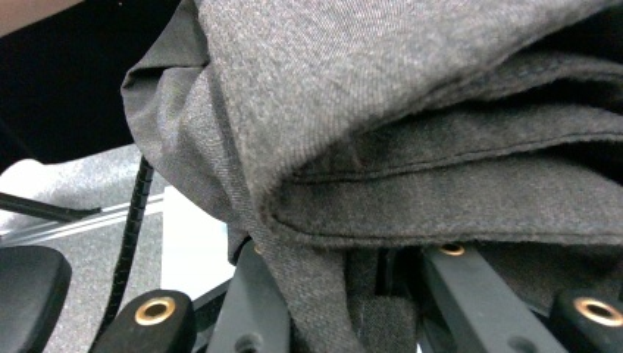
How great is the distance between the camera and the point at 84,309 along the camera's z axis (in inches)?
35.72

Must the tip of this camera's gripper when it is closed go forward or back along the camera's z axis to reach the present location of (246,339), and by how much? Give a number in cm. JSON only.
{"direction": "back", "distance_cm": 5.9}

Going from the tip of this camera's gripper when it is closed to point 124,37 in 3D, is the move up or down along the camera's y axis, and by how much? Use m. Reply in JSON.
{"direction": "up", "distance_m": 0.437}

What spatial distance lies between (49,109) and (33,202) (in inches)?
12.67

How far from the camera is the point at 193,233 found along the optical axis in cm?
27.1

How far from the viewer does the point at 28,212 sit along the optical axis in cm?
106.5

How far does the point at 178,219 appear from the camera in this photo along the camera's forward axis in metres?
0.28

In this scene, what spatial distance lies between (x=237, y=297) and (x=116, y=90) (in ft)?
4.14

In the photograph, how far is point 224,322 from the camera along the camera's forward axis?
56 millimetres

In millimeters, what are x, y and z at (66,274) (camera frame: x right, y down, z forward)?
(-172, 69, 223)

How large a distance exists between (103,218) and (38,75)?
507 mm

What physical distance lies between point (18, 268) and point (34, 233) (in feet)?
3.97

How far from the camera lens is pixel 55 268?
0.22 metres

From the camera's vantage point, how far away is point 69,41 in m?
0.96

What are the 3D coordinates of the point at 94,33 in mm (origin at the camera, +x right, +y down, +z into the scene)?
(-656, -434, 961)

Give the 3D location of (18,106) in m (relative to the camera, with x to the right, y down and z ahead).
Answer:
(-0.987, -0.235, 1.071)

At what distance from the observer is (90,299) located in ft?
3.04

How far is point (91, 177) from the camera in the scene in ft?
4.34

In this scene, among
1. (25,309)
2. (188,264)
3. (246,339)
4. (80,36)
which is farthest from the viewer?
(80,36)

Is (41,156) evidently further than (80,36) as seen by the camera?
Yes

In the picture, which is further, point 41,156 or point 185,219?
point 41,156

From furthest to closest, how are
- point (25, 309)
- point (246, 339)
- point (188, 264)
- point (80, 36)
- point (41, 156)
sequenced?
point (41, 156)
point (80, 36)
point (188, 264)
point (25, 309)
point (246, 339)

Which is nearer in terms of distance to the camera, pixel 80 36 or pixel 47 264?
pixel 47 264

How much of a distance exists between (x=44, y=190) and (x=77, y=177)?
12.0cm

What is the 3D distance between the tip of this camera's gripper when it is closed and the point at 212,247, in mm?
179

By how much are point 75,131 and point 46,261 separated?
3.915ft

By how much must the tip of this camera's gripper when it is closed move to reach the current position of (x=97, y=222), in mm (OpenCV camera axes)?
(-773, 161, 1024)
